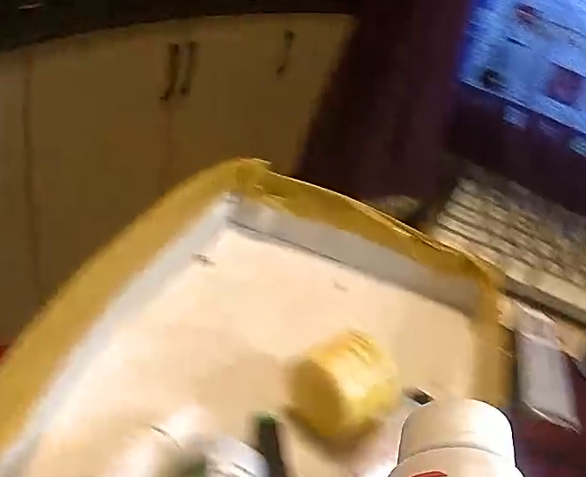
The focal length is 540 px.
Camera distance of the spot at pixel (344, 93)?
a: 23.1 in b: 15.3 in
=> b
Quick one: the spot at pixel (226, 99) or the spot at pixel (175, 32), which is farther out from the camera?
a: the spot at pixel (175, 32) b: the spot at pixel (226, 99)
=> b
the spot at pixel (165, 185) vs the spot at pixel (519, 281), which is further away
a: the spot at pixel (519, 281) b: the spot at pixel (165, 185)
=> b
Where along the depth axis is the spot at pixel (75, 269), counting from the camera?
a: 89.2 in b: 42.0 in
=> b
Tell me how far it is between the spot at pixel (344, 93) and the spot at pixel (165, 185).
a: 35.3 in b: 54.7 in
=> a
